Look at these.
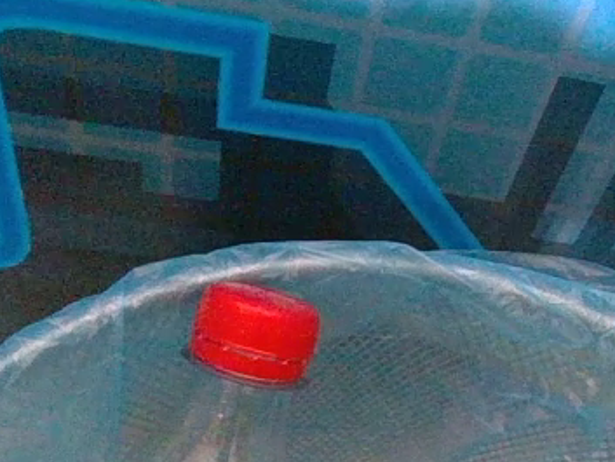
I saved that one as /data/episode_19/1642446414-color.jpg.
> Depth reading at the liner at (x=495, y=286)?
about 19.1 centimeters
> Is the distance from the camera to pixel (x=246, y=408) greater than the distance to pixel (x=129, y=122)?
no
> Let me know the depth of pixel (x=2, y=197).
about 32.1 centimeters
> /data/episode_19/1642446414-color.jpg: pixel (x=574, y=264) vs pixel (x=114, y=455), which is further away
pixel (x=574, y=264)
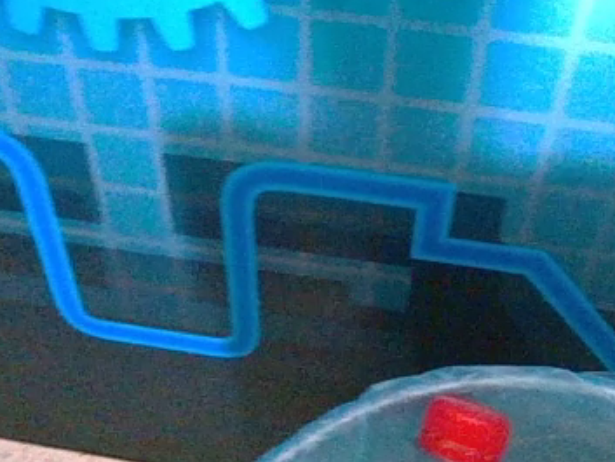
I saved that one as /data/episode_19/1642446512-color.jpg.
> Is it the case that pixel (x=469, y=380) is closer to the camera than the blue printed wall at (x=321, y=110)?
yes
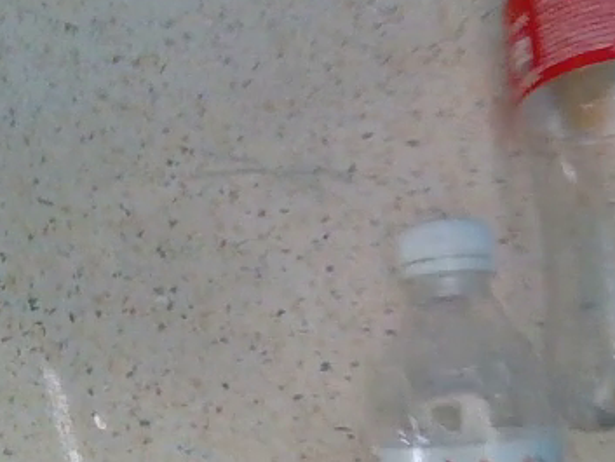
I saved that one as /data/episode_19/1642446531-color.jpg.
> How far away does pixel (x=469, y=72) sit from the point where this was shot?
about 28.3 centimeters
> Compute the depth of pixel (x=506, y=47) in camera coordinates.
about 28.3 centimeters
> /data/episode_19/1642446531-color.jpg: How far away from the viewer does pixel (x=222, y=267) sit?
about 27.8 centimeters
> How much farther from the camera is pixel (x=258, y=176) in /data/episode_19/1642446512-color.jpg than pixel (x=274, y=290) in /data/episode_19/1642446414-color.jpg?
17.4 centimeters
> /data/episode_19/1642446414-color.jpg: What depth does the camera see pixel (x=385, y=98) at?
about 27.6 centimeters
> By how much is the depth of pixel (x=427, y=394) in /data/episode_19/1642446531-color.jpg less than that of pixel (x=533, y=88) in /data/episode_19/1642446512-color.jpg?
8.3 centimeters
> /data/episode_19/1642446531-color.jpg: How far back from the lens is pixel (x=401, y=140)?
about 28.0 centimeters
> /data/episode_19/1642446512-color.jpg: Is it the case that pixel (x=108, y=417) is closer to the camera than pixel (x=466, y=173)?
no
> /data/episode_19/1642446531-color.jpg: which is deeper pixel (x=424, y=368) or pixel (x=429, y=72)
pixel (x=429, y=72)
